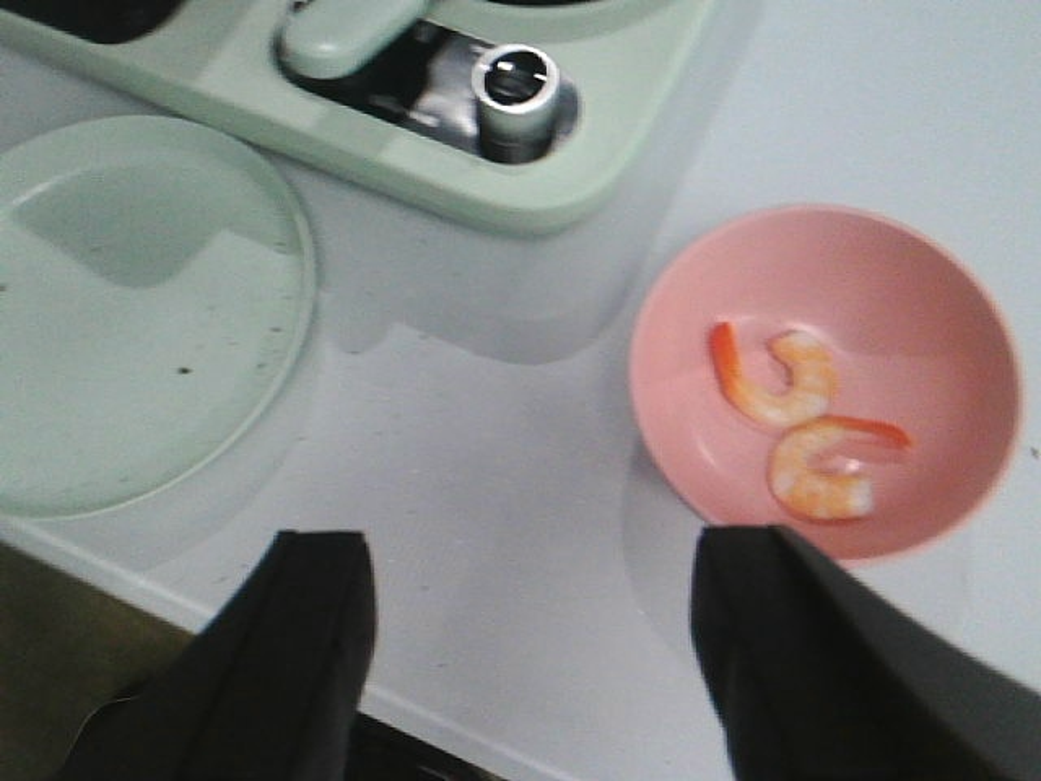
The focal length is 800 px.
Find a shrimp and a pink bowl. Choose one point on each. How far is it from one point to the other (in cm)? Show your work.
Shrimp: pixel (818, 495), depth ≈ 30.5 cm
Pink bowl: pixel (916, 337), depth ≈ 31.3 cm
Gap in the image plane ≈ 7.2 cm
Depth gap = 31.3 − 30.5 = 0.8 cm
Straight-line distance = √(gap in the image plane² + depth gap²) = √(7.2² + 0.8²) = 7.2 cm
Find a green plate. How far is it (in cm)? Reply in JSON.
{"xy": [156, 251], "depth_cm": 36.7}
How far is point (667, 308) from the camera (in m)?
0.30
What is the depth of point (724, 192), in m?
0.37
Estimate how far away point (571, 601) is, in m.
0.31
